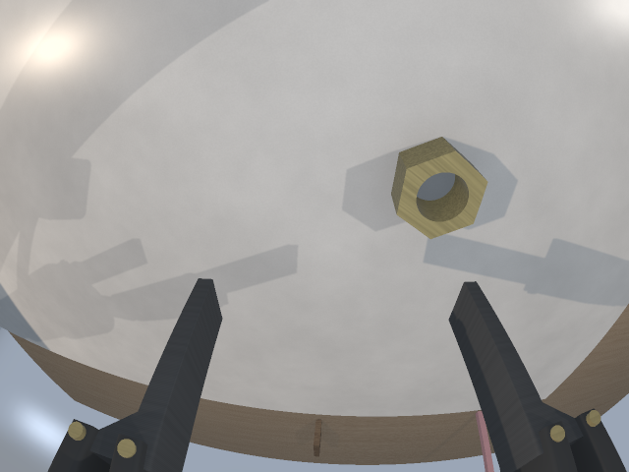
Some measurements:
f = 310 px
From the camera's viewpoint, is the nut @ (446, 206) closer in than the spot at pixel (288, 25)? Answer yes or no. No.
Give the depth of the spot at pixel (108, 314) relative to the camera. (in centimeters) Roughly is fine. 24 cm.
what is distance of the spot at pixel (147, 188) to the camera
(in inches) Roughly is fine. 6 in.
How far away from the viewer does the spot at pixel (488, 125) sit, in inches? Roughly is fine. 5 in.
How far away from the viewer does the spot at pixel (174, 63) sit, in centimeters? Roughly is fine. 12 cm.
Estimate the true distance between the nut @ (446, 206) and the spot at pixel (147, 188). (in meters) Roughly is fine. 0.16 m.
